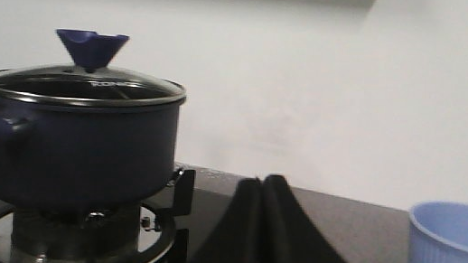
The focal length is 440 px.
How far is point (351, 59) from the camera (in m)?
0.579
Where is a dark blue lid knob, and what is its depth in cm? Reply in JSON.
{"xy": [91, 49], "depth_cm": 37.7}
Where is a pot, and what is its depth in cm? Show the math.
Position in the image: (79, 136)
Edges: (66, 210), (88, 31)
Size in pixels = √((88 − 66)² + (210 − 31)²) = 180 px
True size ≈ 14.6 cm
Distance from the camera = focal length × true size / size in pixels = 440 × 14.6 / 180 = 35.7 cm
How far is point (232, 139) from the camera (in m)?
0.638
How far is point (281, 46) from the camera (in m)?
0.604
